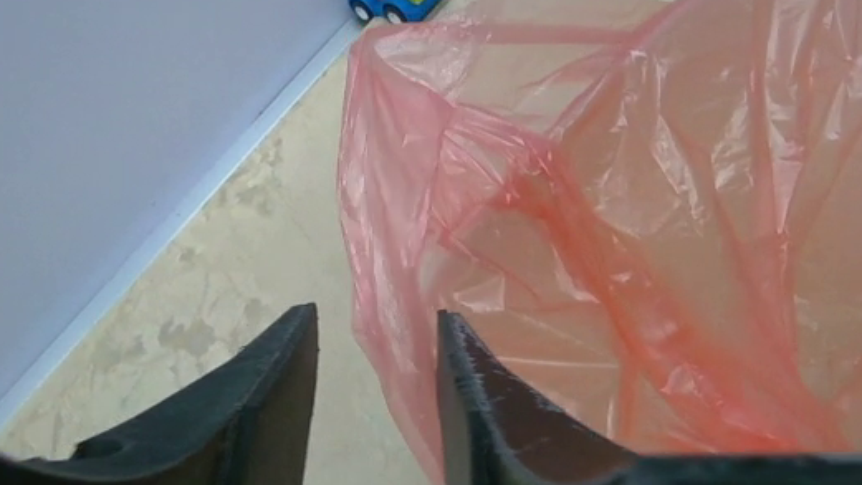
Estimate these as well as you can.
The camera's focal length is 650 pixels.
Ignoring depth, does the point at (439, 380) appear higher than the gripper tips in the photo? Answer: No.
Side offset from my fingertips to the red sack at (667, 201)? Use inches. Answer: Approximately 3.4 in to the right.
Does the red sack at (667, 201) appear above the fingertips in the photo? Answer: Yes.
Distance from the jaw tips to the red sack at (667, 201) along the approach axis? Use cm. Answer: The red sack at (667, 201) is 5.5 cm ahead.
